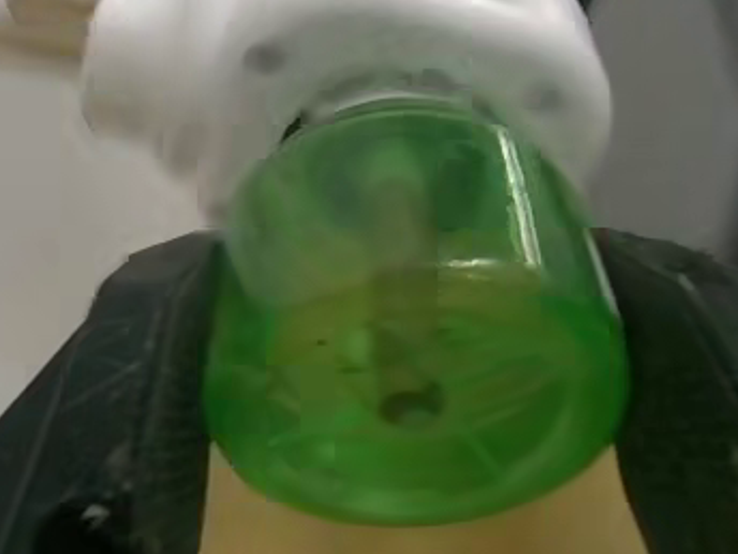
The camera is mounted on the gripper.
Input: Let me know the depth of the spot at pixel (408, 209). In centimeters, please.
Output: That's 8.3 centimeters.
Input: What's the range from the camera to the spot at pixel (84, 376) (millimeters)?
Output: Looks like 70 millimeters.
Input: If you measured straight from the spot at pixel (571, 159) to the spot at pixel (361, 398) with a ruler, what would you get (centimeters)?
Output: They're about 5.4 centimeters apart.
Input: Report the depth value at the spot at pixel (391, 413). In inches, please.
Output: Roughly 3.4 inches from the viewpoint.
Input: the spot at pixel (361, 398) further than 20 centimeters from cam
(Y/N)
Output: N.
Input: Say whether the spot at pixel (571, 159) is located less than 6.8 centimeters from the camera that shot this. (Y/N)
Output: N.
